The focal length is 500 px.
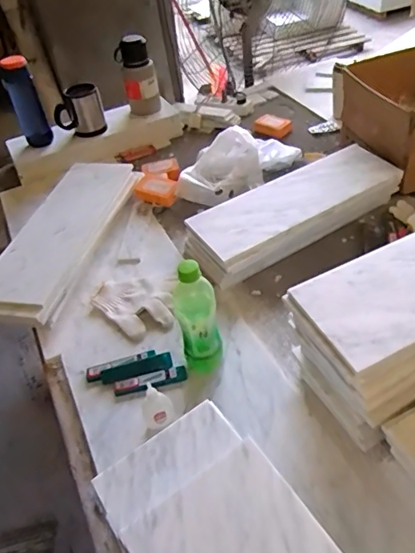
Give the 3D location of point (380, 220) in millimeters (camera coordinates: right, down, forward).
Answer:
(362, -118, 1024)

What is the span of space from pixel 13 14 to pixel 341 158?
5.989 feet

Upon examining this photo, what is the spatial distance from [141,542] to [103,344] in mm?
434

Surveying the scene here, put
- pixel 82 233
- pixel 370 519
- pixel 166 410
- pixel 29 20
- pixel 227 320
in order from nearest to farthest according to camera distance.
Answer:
1. pixel 370 519
2. pixel 166 410
3. pixel 227 320
4. pixel 82 233
5. pixel 29 20

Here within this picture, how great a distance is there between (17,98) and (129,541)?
1081 mm

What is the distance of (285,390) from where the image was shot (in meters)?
0.791

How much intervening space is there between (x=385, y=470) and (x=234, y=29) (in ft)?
4.864

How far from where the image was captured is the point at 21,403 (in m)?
1.765

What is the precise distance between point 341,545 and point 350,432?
13.2cm

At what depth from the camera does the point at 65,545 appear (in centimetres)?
143.2

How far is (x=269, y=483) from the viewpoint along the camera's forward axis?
0.505m

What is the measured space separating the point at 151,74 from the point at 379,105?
61.0cm

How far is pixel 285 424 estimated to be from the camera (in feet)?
2.411

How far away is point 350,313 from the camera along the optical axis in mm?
614

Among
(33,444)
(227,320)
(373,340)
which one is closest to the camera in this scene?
(373,340)

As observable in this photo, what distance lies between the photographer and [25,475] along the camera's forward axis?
5.073 feet

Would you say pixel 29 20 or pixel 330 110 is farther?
pixel 29 20

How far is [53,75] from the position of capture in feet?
7.279

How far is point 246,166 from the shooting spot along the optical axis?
115.7 centimetres

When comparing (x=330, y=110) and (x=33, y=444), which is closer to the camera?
(x=330, y=110)

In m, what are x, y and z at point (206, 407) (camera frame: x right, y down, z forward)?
(0.001, 0.152, 0.610)

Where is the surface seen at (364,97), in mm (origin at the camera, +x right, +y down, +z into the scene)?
(364, -416, 1113)

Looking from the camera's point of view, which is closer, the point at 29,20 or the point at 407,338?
the point at 407,338
